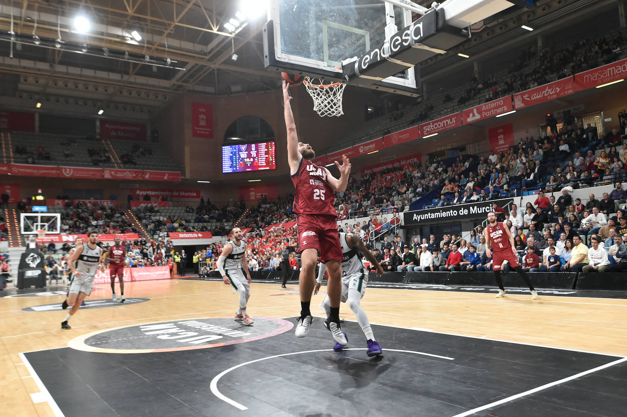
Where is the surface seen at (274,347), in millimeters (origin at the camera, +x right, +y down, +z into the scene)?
(-489, 1762, 5531)

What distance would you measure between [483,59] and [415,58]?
22.3 meters

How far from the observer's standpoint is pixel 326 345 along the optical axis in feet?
18.1

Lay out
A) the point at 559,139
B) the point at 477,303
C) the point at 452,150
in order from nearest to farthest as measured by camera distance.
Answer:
the point at 477,303 < the point at 559,139 < the point at 452,150

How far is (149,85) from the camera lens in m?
33.4

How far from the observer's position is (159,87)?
112 feet

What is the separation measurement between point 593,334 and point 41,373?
21.2 feet

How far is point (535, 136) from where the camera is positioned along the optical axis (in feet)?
75.5

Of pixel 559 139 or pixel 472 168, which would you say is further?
pixel 472 168

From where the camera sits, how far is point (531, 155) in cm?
1919

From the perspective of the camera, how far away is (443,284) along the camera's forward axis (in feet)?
46.4

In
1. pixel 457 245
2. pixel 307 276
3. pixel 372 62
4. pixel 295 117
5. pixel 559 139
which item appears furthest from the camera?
pixel 295 117

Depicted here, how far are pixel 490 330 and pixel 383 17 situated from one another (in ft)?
19.0

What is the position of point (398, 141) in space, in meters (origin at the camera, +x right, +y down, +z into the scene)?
(5.17, -4.09, 26.50)

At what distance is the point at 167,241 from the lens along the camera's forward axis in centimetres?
3178

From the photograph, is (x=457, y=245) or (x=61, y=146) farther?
(x=61, y=146)

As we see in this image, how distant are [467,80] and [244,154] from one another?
17865 mm

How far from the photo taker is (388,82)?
8367 millimetres

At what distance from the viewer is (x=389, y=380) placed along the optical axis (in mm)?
3865

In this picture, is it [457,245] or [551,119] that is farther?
[551,119]

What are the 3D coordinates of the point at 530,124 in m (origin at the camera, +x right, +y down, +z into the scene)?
(11.65, -4.52, 23.42)

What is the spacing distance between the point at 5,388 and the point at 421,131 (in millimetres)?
23647

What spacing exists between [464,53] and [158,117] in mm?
27578
